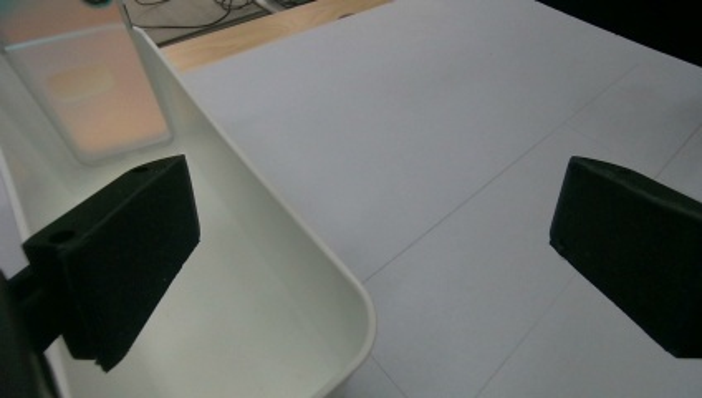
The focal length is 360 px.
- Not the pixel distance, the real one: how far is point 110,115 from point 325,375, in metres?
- My estimate is 0.249 metres.
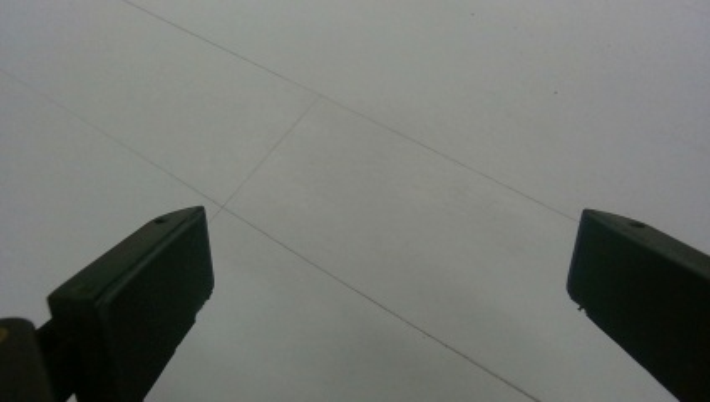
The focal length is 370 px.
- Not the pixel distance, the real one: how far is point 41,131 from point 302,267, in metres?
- My estimate is 0.180 metres.
